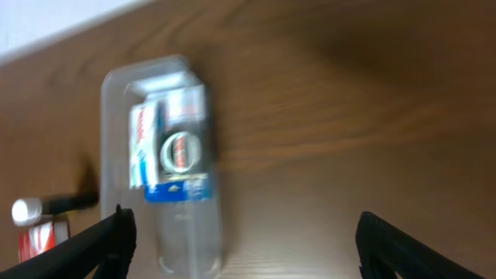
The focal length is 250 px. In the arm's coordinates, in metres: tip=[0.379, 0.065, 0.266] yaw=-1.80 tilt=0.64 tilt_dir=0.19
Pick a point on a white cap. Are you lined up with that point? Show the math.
White cap: pixel (26, 208)
Going straight down, the gripper lands at: (303, 191)
Gap right in the image ~ -0.371 m
Gap up in the image ~ -0.026 m
Image right, in the arm's axes = (cos(yaw), sin(yaw)) = (cos(-1.80), sin(-1.80)) = (-0.227, -0.974)
Image up, in the arm's axes = (-sin(yaw), cos(yaw)) = (0.974, -0.227)
Move = gap right * image right + gap up * image up = -0.371 * (-0.227, -0.974) + (-0.026) * (0.974, -0.227) = (0.059, 0.367) m
Target = tip + move = (0.379, 0.065) + (0.059, 0.367) = (0.438, 0.432) m
Length of the move = sqrt(0.059**2 + 0.367**2) = 0.372 m
Lined up (within 0.02 m)? 0.372 >= 0.02, so no
